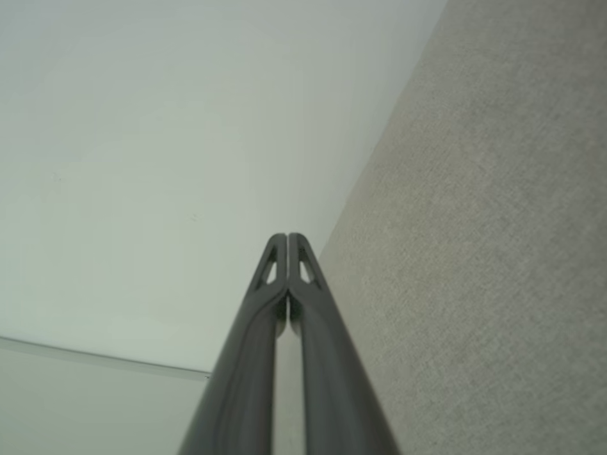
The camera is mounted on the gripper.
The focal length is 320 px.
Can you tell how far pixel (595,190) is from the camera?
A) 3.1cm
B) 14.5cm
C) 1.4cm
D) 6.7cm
B
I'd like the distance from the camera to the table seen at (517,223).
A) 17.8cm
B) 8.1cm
A
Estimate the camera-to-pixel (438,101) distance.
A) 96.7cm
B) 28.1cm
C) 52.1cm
B
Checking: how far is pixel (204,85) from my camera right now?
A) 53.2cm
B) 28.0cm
A
